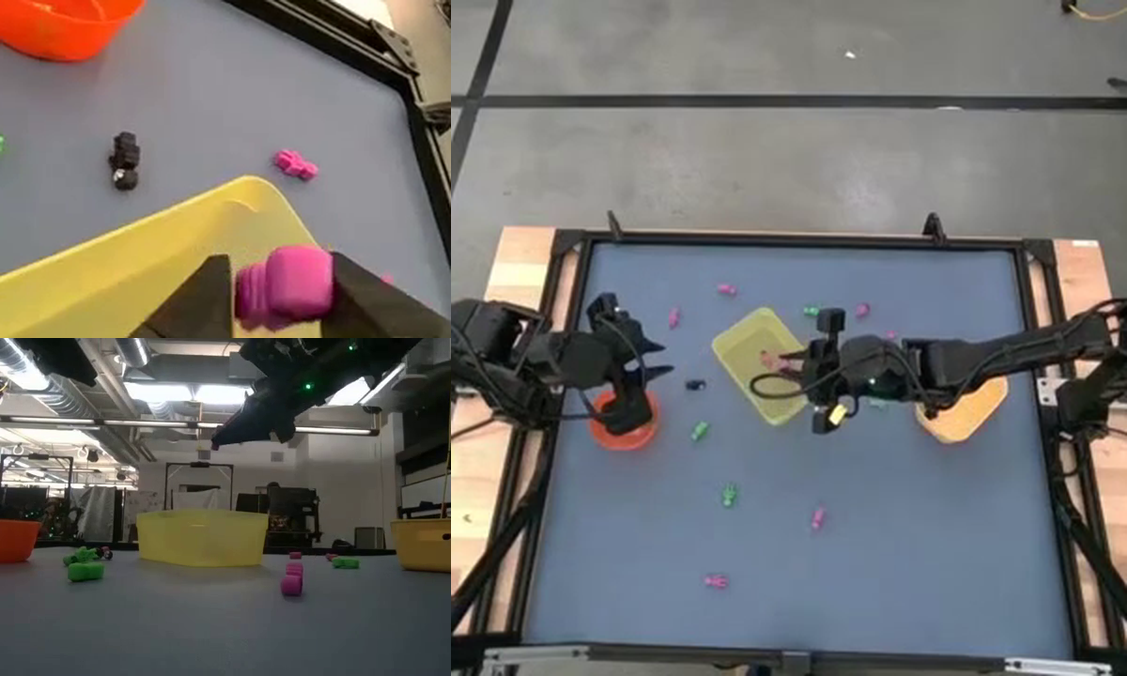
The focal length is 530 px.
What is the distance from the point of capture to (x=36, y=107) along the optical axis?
31.4cm

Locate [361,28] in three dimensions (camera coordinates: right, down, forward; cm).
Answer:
(15.0, -15.4, 59.9)

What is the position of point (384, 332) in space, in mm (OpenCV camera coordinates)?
(21, 22, 71)

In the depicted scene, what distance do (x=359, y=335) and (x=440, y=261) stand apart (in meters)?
0.407

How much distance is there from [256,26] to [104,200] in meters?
0.271

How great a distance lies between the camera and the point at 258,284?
98 mm

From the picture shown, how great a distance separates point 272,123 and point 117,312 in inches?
8.66

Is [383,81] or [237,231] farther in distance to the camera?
[383,81]

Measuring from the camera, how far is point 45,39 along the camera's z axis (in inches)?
12.68

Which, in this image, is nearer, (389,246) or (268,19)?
(389,246)

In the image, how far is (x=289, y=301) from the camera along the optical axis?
0.090 metres

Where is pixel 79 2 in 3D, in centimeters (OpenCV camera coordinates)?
(-10.4, -11.8, 38.5)

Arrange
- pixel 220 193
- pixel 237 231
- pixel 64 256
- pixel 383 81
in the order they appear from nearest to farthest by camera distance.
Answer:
pixel 64 256, pixel 220 193, pixel 237 231, pixel 383 81

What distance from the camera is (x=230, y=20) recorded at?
1.601ft

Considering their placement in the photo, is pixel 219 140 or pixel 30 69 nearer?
pixel 30 69

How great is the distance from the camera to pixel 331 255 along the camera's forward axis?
10.1 cm

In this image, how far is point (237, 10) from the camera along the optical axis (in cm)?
50.5

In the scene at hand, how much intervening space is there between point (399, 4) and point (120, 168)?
3418mm

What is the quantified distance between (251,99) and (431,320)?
37.1 cm

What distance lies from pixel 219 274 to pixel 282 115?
1.191 ft

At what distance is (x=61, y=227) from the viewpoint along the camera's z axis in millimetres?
278

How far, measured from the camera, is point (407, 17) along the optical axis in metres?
3.311

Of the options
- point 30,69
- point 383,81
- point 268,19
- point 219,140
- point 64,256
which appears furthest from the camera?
point 383,81
